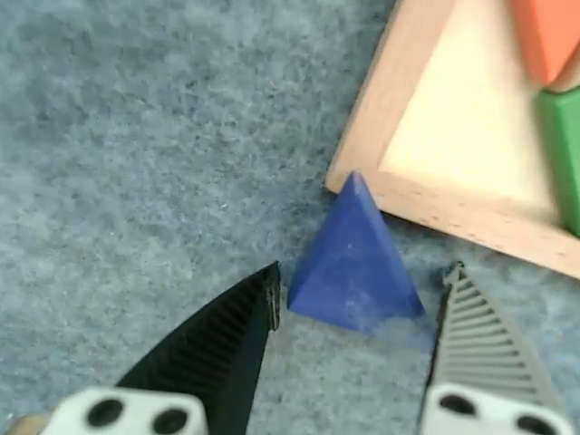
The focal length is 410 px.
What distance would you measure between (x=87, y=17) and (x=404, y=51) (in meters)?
0.071

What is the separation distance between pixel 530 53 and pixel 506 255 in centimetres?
5.3

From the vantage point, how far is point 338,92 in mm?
97

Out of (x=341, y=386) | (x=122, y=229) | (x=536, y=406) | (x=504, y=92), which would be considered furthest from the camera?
(x=341, y=386)

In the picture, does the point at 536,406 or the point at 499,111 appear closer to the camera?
the point at 536,406

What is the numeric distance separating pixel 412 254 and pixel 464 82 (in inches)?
1.82

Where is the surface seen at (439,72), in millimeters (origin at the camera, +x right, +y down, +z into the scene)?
(33, -32, 92)

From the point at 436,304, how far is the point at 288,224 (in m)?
0.050

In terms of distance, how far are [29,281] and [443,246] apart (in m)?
0.123

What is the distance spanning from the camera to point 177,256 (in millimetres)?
118

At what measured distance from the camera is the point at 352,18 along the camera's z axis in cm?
9.1

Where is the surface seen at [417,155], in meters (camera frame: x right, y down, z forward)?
(0.031, -0.015, 0.100)

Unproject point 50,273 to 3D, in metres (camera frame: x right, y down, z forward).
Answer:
(-0.073, 0.017, 0.124)

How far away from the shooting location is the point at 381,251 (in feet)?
0.312

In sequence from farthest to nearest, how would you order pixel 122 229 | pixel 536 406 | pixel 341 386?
1. pixel 341 386
2. pixel 122 229
3. pixel 536 406

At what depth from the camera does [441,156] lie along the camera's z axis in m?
0.100

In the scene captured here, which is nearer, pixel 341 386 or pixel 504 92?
pixel 504 92

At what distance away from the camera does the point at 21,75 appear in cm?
10.0

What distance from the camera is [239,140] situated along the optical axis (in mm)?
103

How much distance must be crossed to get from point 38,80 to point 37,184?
2.8cm

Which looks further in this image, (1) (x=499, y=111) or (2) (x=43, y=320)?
(2) (x=43, y=320)

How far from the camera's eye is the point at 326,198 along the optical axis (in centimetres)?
10.9

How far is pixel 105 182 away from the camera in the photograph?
0.110m
